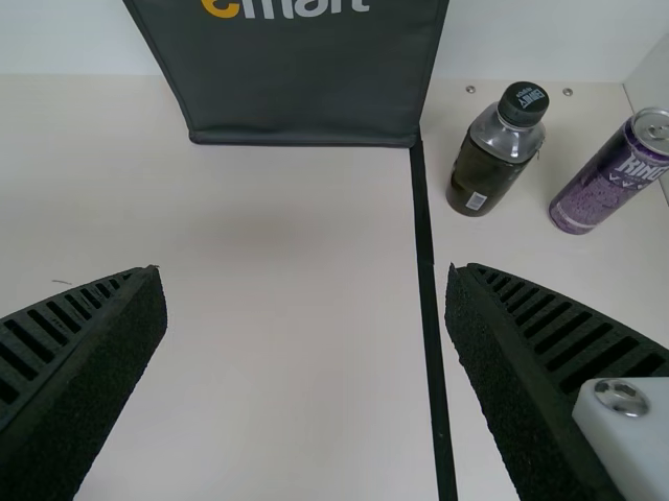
Q: I want to know how far the spot at pixel <240, 348> is from the camera. No need to be exact. Tell me briefly.
A: Approximately 43 centimetres.
Q: Which is the more faraway one, the spot at pixel <247, 239> or the spot at pixel <644, 359>? Tell me briefly.
A: The spot at pixel <247, 239>, by depth.
Q: Which is the more faraway one, the spot at pixel <52, 92> or the spot at pixel <171, 288>? Answer in a sentence.
A: It's the spot at pixel <52, 92>.
Q: More than 30 centimetres between the camera and the spot at pixel <614, 223>? Reply YES or NO.
A: YES
Q: From where this photo was taken, how far away is the spot at pixel <390, 455>? No need to be exact. Answer in a sentence.
A: It's roughly 39 centimetres from the lens.
Q: What is the true 3D distance from the spot at pixel <614, 223> to the spot at pixel <644, 359>? No need to be exact. Tell me briefly.
A: Best guess: 52 centimetres.
